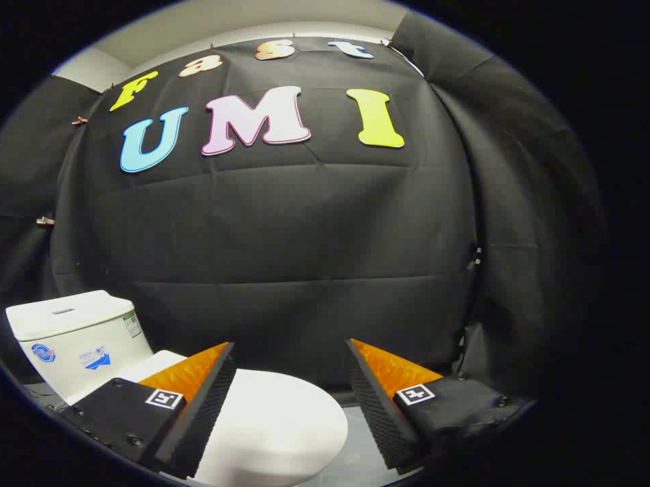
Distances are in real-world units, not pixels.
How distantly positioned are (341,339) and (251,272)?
1.186 ft

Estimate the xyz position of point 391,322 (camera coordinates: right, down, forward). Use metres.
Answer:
(0.219, 0.282, 0.641)

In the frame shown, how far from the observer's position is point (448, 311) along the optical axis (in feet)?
2.186

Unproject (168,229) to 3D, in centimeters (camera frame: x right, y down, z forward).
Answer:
(-48.7, -5.7, 57.5)

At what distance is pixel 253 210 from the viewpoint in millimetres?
606

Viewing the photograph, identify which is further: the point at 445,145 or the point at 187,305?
the point at 445,145

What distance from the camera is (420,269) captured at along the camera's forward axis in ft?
2.122

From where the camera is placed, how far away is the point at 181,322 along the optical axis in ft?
1.870

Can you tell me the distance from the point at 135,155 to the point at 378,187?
90.4 cm

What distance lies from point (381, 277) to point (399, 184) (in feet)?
1.081

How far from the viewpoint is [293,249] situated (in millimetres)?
615

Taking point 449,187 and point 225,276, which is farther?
point 449,187

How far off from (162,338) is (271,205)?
2.174ft

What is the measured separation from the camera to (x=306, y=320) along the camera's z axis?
614 mm

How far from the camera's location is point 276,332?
604 mm

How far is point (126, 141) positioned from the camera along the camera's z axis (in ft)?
1.787

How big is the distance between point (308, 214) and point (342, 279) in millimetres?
234

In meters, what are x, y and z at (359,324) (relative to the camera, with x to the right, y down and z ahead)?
(0.113, 0.278, 0.630)

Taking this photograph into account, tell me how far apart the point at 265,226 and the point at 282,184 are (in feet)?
0.489

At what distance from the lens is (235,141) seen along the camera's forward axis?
0.601 m
